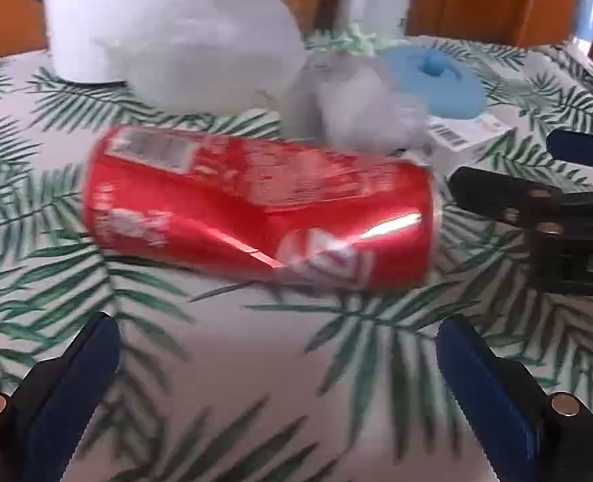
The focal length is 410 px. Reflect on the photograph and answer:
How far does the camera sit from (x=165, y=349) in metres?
0.151

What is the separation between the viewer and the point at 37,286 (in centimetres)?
16.0

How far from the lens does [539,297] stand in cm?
18.7

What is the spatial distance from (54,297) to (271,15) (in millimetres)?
221

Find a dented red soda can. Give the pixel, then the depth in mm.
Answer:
[263,215], 154 mm

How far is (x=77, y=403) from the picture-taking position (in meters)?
0.083

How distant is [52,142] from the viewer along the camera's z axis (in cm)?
23.7

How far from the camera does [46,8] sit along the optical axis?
0.848ft

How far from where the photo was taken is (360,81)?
0.186 meters

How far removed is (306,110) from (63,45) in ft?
0.728

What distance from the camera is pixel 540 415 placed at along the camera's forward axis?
0.070 m

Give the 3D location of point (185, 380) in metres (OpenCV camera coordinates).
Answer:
(-0.040, 0.052, 0.143)

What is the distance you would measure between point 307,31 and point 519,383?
1.237 ft

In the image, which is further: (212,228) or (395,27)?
(395,27)

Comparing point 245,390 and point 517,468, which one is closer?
point 517,468

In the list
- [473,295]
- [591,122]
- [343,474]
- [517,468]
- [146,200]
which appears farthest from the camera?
[591,122]

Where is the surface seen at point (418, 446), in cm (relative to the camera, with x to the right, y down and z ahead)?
(4.5, 7.5, 13.3)

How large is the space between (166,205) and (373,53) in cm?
26.1
